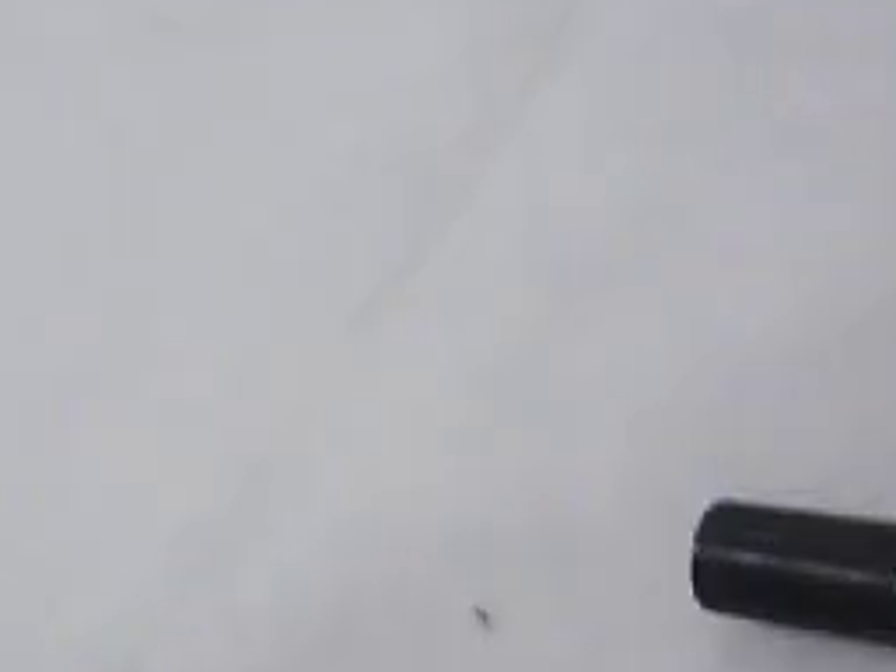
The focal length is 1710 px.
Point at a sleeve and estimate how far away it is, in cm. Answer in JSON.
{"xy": [820, 575], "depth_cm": 24.2}
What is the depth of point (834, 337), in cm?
26.5
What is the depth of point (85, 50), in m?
0.392
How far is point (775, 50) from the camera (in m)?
0.285
